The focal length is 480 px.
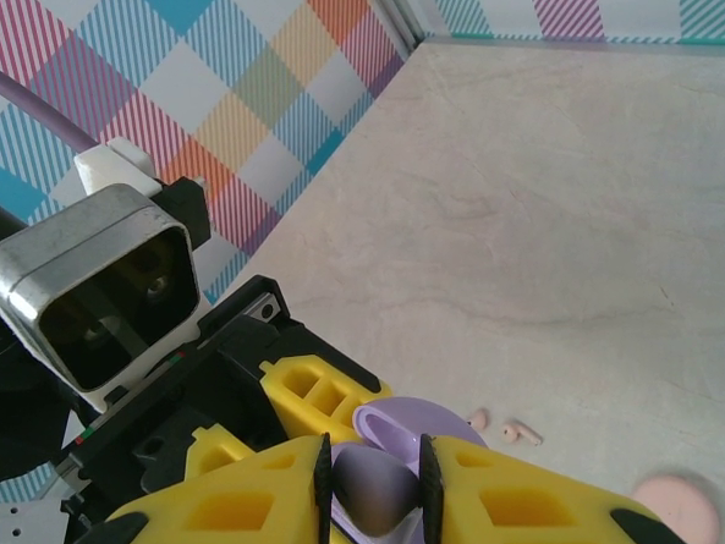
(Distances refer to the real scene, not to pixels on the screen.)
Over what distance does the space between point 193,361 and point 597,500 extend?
13.1 centimetres

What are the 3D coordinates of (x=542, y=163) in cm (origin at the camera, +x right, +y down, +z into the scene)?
(19.7, -12.0, 52.6)

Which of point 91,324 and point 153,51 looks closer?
point 91,324

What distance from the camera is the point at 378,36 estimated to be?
80.9 cm

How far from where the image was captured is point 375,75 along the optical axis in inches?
32.81

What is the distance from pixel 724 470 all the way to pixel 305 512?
36.8 centimetres

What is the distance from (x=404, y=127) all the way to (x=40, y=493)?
0.761m

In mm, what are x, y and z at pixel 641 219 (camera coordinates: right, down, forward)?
(254, -48, 432)

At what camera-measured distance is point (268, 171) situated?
772 millimetres

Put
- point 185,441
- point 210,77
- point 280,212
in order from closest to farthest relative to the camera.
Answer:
point 185,441 → point 210,77 → point 280,212

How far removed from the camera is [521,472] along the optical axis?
2.80 inches

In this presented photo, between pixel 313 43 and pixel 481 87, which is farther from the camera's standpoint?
pixel 313 43

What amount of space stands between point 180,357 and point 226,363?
0.051ft

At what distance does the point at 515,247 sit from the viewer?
49.0cm

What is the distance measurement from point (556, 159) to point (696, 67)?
15.8cm

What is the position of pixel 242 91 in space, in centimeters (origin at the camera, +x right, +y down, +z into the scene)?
(-17.4, -26.2, 70.0)

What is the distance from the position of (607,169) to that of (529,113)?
0.137m

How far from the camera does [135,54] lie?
60.1 cm

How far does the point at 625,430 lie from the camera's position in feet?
1.165

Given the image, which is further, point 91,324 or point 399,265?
point 399,265

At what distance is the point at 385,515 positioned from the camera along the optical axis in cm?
8.3

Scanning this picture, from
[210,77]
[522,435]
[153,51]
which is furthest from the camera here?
[210,77]

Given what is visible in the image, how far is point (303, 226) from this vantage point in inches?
27.73
